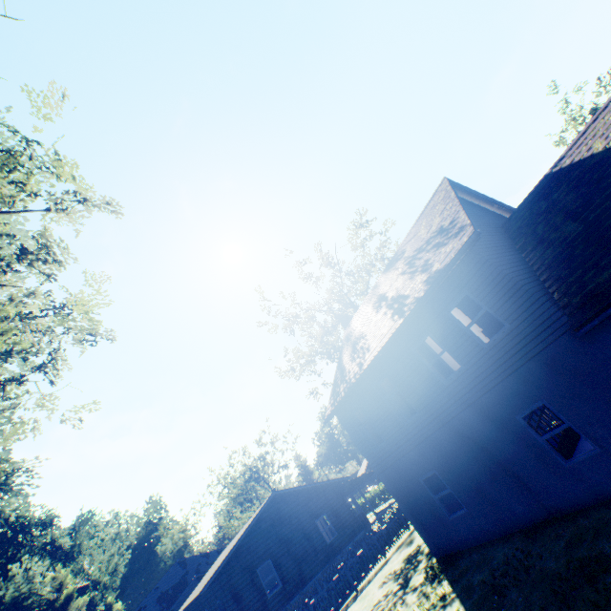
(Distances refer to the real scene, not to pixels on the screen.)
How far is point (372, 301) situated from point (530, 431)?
9533mm

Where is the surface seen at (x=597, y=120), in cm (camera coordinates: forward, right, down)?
(1018, 972, -616)

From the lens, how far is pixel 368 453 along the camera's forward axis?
14086 mm

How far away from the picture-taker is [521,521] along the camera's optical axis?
9.50 meters

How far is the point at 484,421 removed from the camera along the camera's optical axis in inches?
388

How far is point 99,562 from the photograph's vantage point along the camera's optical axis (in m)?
41.6

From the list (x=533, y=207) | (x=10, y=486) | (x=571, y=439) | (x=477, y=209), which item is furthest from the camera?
(x=10, y=486)

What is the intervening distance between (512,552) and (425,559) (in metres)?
5.79

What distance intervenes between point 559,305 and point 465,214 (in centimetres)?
387

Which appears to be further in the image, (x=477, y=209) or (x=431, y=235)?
(x=477, y=209)

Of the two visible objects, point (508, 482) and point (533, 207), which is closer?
point (508, 482)

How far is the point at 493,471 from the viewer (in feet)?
32.5

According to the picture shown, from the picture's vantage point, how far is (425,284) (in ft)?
35.1

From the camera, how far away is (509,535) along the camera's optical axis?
9.80 metres

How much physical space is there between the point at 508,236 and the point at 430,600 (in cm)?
1300

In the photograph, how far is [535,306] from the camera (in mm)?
8320

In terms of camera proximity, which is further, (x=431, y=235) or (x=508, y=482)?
(x=431, y=235)

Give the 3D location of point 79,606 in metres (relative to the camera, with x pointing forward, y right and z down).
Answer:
(32.00, -23.65, 31.55)

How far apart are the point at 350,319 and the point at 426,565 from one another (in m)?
13.5

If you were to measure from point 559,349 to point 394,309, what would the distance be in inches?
220

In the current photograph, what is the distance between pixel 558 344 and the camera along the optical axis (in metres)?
8.05

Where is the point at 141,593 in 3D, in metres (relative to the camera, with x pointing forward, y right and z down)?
(78.19, -41.90, 73.67)

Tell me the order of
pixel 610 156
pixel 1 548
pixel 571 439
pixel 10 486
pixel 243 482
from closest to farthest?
1. pixel 571 439
2. pixel 610 156
3. pixel 10 486
4. pixel 1 548
5. pixel 243 482
